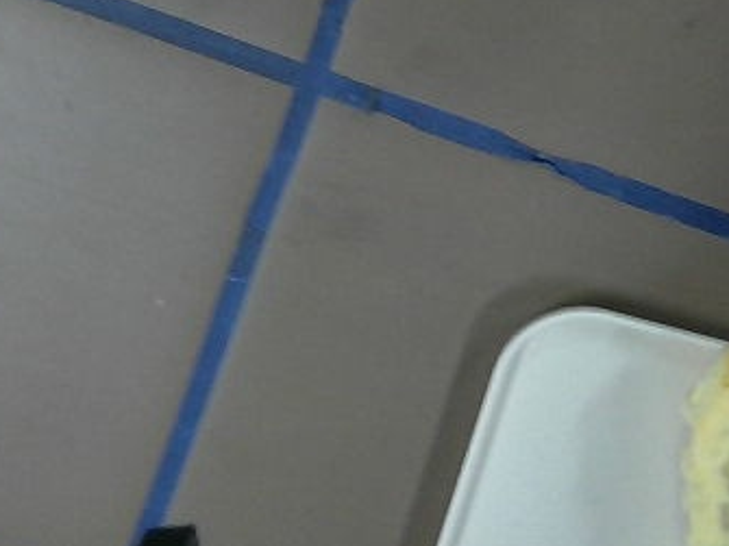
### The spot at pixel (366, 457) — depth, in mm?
418 mm

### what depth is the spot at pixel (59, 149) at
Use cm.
38.3 cm

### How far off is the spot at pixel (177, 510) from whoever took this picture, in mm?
430 mm

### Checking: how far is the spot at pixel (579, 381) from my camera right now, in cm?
40.0 cm

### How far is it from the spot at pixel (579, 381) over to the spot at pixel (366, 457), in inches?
3.6 in

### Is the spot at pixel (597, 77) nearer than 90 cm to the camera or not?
yes

